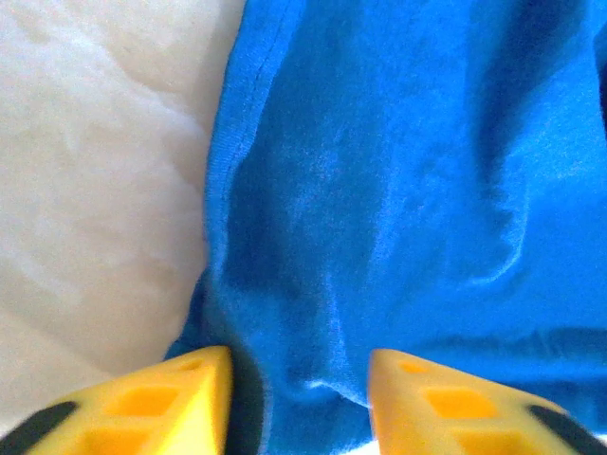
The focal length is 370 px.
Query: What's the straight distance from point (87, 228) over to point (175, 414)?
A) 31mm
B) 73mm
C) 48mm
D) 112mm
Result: C
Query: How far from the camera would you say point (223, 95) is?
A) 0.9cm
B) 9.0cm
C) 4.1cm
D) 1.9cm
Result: B
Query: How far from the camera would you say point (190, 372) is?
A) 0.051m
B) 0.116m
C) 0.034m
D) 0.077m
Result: D
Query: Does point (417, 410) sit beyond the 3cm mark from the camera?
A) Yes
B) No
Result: A
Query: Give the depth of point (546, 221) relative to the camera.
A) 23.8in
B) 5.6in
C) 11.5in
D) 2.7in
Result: B
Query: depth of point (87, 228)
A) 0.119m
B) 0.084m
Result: B
